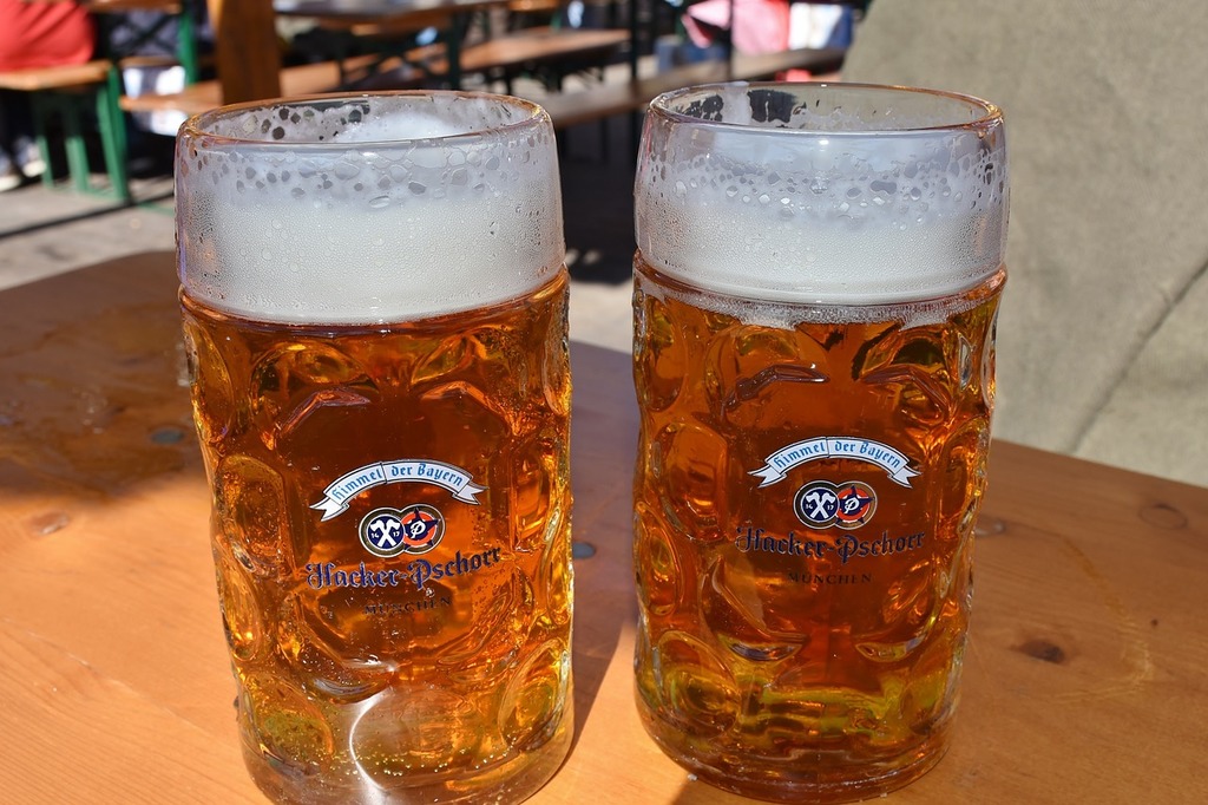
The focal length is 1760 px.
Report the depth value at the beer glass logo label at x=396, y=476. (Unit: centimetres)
45.4 cm

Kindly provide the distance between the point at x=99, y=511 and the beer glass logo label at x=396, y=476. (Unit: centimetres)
25.6 cm

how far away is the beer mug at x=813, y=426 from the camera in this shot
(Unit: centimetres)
46.9 cm

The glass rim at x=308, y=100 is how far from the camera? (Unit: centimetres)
50.7 cm

